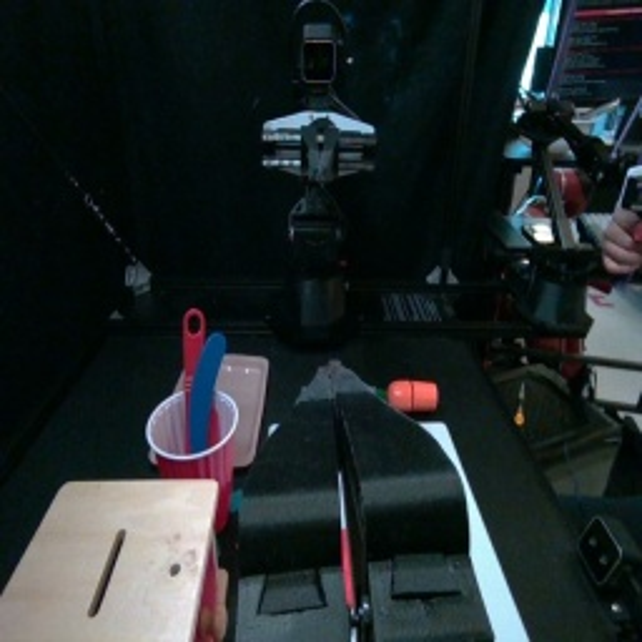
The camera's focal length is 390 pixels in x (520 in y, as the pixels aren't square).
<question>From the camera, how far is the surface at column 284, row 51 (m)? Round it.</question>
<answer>About 0.71 m from the camera.</answer>
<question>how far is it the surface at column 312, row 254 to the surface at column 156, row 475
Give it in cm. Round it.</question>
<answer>Straight line: 33 cm.</answer>
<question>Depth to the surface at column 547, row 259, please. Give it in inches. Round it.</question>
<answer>It's roughly 26 in from the lens.</answer>
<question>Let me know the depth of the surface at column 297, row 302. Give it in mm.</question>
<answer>The surface at column 297, row 302 sits about 673 mm away.</answer>
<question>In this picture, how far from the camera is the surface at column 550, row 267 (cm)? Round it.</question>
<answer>The surface at column 550, row 267 sits about 65 cm away.</answer>
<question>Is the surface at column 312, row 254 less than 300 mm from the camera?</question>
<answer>Nope</answer>
